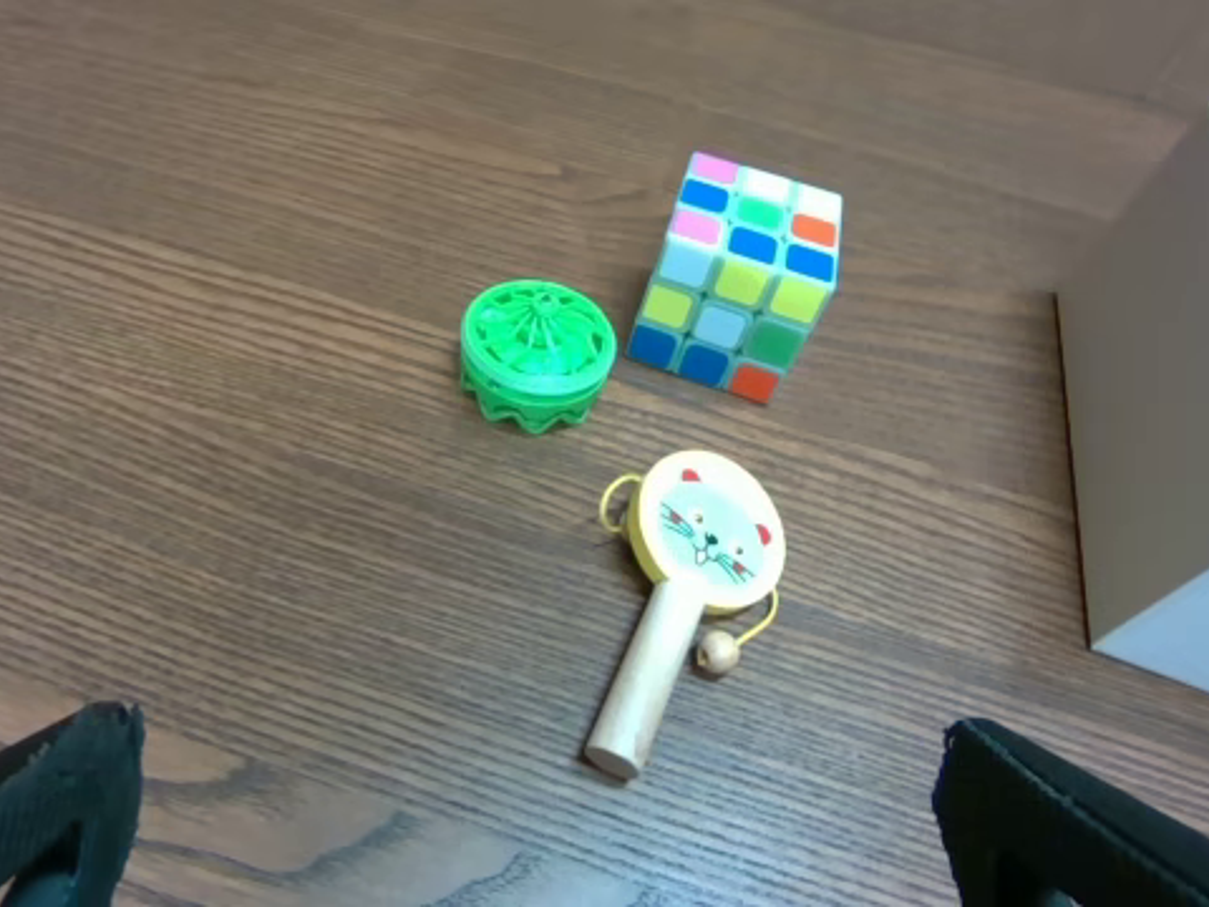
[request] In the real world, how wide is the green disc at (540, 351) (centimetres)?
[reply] Looks like 5.1 cm.
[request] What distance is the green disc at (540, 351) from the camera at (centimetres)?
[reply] The green disc at (540, 351) sits about 26.5 cm away.
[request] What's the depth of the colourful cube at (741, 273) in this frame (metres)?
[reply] 0.260 m from the camera.
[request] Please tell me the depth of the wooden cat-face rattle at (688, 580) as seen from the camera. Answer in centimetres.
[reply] Approximately 23.0 cm.
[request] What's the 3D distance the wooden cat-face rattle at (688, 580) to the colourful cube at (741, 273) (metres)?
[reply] 0.100 m
